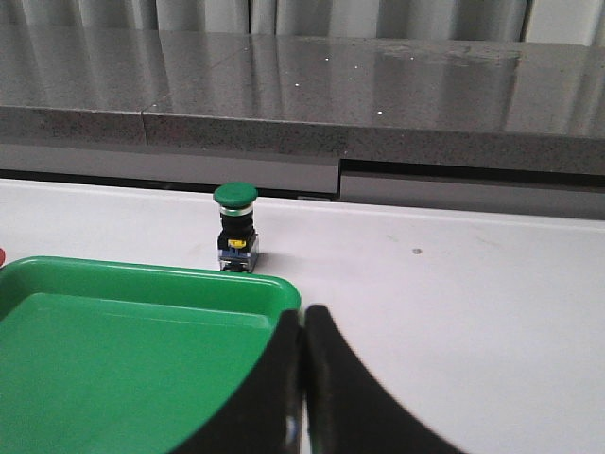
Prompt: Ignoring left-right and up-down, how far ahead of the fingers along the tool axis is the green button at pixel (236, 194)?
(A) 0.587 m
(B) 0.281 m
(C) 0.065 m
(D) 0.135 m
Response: B

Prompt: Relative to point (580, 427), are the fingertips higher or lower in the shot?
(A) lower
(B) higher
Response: B

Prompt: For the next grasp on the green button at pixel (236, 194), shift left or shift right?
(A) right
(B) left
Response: B

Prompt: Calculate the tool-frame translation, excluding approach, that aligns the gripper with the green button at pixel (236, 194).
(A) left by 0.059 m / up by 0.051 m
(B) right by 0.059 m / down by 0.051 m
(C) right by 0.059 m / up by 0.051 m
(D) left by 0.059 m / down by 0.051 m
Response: D

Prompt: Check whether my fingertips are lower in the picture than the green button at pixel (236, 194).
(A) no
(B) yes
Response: B

